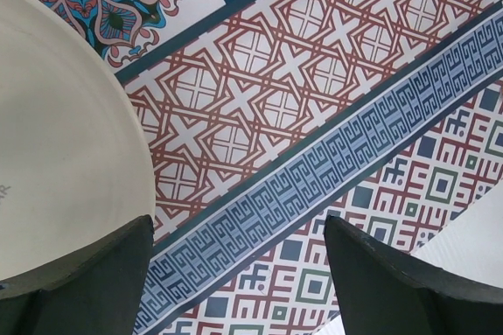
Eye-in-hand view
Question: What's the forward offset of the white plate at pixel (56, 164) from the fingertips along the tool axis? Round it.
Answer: 4 cm.

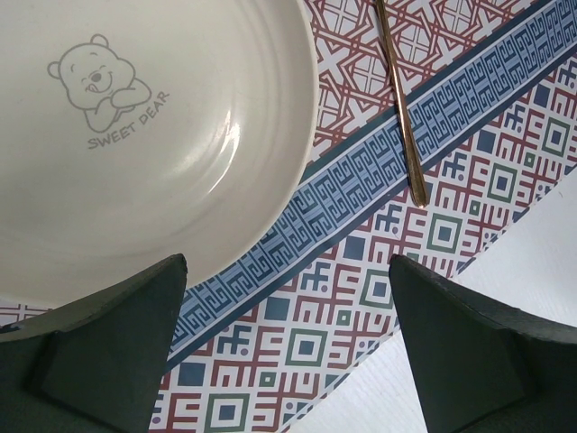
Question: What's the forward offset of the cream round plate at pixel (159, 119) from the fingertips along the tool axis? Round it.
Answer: 7 cm.

